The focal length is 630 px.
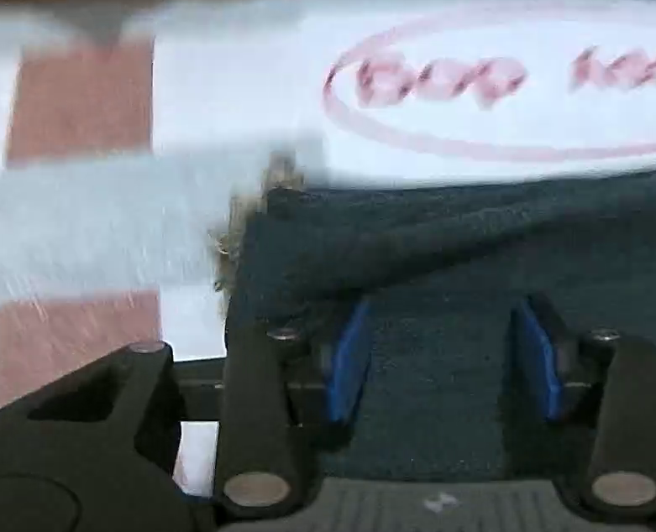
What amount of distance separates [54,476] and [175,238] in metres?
0.178

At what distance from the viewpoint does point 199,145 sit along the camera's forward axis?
0.847 feet

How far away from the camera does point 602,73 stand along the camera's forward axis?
0.973 feet

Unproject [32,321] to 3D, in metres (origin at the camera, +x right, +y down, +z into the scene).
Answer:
(-0.112, 0.024, 0.219)

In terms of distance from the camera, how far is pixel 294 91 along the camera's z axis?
27.5 cm

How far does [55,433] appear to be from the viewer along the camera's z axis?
0.074 m

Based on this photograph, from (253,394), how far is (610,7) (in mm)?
339

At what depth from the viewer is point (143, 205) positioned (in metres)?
0.245

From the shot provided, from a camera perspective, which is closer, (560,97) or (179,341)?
(179,341)

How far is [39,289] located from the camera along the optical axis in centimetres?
22.5

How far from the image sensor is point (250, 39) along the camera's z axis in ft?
0.939

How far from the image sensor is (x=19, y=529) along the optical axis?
5.8cm

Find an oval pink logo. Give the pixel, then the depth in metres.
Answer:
[548,88], 0.288 metres

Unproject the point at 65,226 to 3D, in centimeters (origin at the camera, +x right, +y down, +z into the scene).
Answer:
(-10.6, -1.3, 23.7)

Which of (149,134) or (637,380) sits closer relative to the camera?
(637,380)

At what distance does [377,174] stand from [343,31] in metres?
0.085

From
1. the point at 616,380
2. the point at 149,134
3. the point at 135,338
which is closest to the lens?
the point at 616,380

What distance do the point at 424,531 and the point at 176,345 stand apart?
0.173 m
